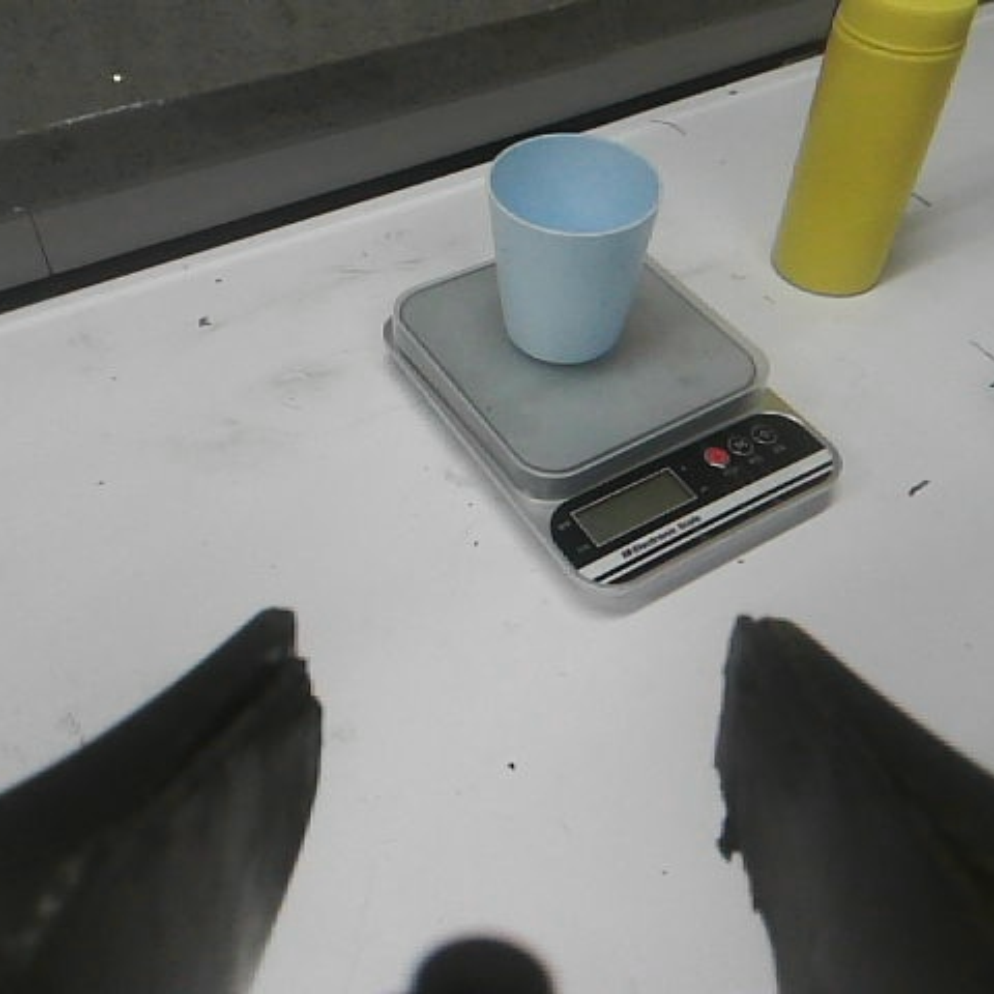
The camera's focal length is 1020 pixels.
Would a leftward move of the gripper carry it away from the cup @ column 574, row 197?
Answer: yes
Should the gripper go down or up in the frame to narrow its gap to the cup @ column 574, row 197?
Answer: up
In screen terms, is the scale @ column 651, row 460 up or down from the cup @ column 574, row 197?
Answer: down
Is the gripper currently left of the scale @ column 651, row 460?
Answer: yes
